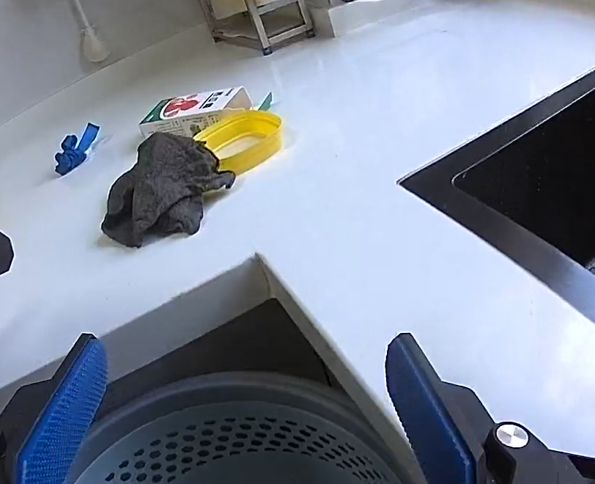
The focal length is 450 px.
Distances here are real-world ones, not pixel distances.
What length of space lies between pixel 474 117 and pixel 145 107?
16.16 inches

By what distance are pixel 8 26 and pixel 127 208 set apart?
20.95 inches

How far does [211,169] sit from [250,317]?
107mm

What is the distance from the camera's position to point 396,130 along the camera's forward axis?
1.063 ft

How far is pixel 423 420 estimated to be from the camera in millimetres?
89

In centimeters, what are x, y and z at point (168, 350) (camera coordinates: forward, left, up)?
(26.1, 7.8, -6.7)

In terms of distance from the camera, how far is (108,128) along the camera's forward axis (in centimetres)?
52.3

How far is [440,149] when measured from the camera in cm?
29.1

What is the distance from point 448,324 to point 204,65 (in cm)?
56.5

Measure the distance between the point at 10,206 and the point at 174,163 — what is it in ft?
0.856

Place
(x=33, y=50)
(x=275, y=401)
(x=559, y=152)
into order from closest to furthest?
(x=275, y=401) → (x=559, y=152) → (x=33, y=50)

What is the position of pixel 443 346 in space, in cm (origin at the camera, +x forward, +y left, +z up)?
(17.8, -6.1, -4.3)

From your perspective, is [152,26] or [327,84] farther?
[152,26]

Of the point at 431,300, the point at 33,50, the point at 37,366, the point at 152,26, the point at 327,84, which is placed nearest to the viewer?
the point at 431,300

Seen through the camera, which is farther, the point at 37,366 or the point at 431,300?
the point at 37,366

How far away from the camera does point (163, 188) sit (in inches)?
11.47

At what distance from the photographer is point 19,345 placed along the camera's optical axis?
24.2cm

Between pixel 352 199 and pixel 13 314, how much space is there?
0.243 m

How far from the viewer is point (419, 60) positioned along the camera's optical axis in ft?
1.400

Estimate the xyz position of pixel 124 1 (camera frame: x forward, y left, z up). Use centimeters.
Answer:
(63.4, 27.9, 40.3)

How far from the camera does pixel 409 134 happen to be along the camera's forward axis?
0.315m

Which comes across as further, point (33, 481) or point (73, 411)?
point (73, 411)

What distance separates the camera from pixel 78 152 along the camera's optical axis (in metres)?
0.440
